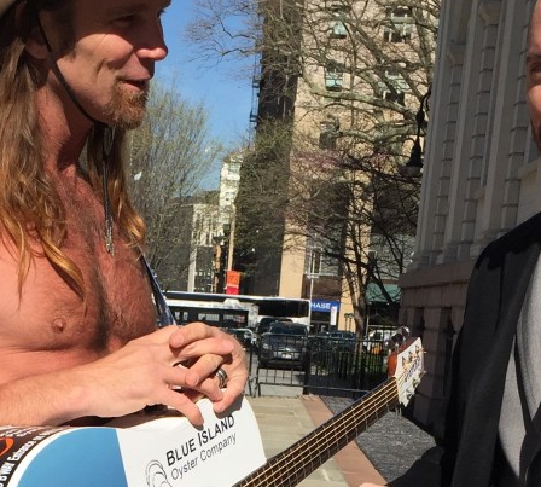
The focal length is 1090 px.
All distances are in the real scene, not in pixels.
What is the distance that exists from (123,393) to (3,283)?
286 millimetres

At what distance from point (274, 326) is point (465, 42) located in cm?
1464

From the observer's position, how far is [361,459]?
12.5m

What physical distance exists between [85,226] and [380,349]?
67.1 feet

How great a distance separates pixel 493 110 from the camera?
21.4m

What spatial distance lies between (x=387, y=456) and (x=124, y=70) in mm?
11350

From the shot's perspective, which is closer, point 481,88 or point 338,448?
point 338,448

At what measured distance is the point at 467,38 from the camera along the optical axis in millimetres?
24960

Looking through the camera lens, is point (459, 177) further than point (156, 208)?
No

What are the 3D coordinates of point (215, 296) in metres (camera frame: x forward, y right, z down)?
(58.84, -2.95, 2.85)

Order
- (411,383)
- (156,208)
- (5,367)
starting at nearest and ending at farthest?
(5,367) → (411,383) → (156,208)

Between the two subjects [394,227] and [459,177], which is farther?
[394,227]

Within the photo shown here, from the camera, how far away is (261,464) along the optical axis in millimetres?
2184

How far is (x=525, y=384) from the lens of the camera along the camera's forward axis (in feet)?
6.58

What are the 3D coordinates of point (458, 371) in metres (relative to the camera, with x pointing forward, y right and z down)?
(2.25, 0.38, 0.26)

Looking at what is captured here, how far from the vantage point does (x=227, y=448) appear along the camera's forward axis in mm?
2058

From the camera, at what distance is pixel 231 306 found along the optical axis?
51795mm

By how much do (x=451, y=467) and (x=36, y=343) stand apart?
917mm

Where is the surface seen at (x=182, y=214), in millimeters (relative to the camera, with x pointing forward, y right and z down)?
(49783, -3973, -1303)

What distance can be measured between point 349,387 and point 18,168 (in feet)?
69.8

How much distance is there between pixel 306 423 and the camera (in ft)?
53.7

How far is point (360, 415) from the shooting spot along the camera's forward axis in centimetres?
250

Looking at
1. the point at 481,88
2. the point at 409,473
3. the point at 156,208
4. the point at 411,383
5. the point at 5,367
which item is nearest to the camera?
the point at 5,367
